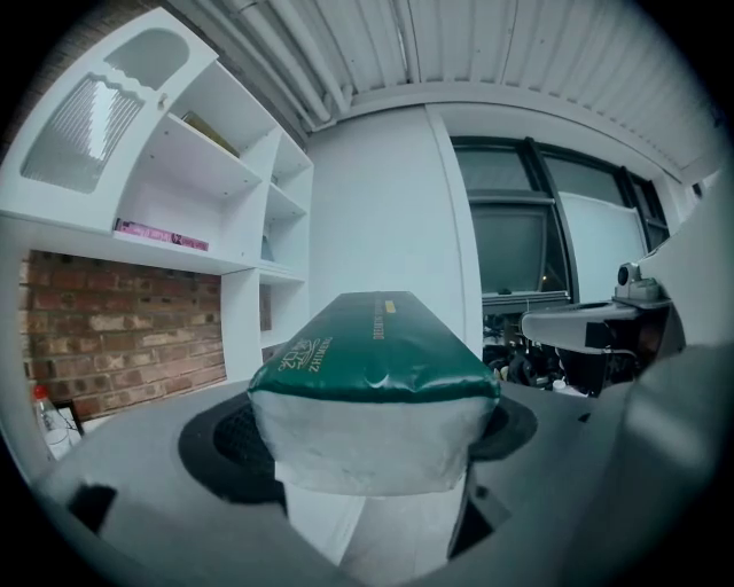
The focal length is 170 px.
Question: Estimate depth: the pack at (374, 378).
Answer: 2.5 inches

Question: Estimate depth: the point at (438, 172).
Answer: 37.0 inches

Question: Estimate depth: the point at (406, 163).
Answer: 39.4 inches

